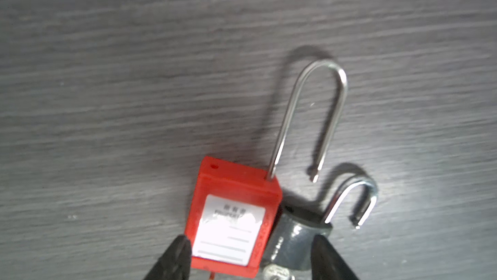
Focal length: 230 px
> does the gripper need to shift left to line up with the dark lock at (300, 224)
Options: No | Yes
No
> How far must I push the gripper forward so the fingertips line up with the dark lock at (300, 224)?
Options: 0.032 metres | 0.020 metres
0.020 metres
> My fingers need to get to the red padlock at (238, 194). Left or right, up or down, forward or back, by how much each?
Left: 0.003 metres; up: 0.015 metres; forward: 0.015 metres.
